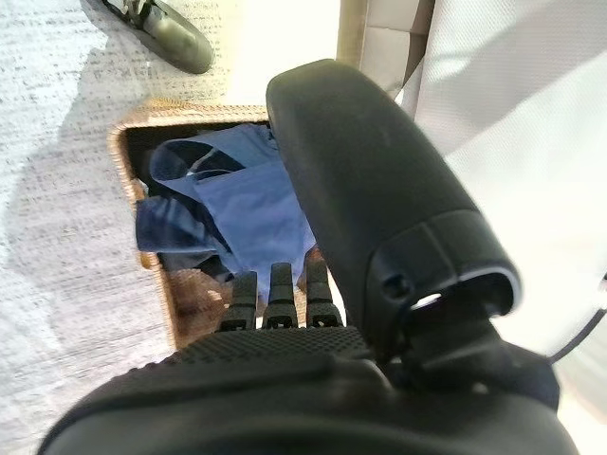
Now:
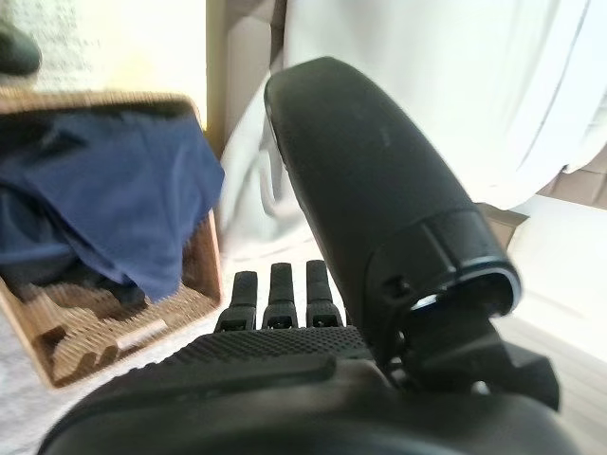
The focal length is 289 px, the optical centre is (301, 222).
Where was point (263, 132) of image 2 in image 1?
hidden
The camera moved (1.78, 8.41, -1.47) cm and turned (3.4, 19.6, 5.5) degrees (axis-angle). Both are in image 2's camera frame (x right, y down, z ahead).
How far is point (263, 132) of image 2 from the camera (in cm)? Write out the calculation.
In image 1: hidden, so can't triangulate
Depth ≈ 47.3 cm
